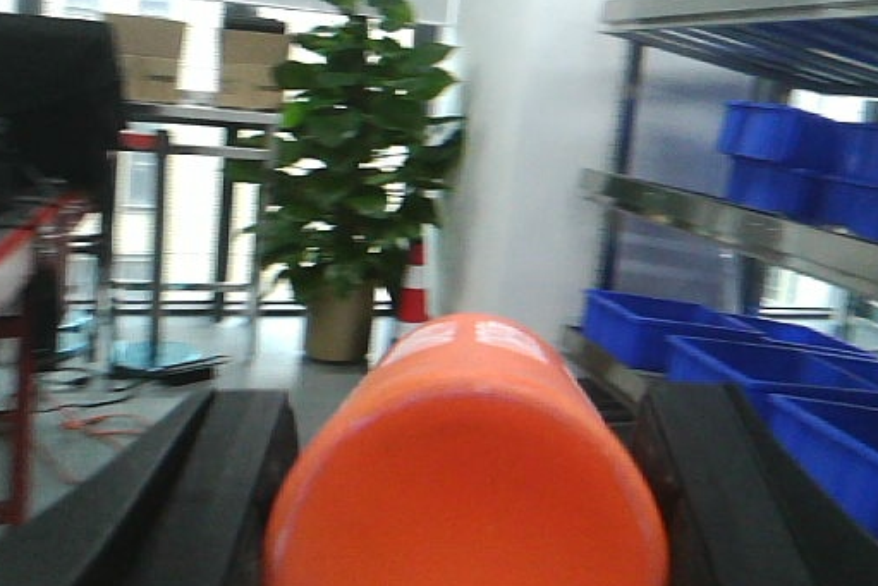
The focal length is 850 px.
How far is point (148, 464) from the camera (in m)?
0.088
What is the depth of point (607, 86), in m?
2.715
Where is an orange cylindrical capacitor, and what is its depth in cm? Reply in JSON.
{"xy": [468, 485], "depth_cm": 8.5}
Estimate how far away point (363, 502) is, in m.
0.085
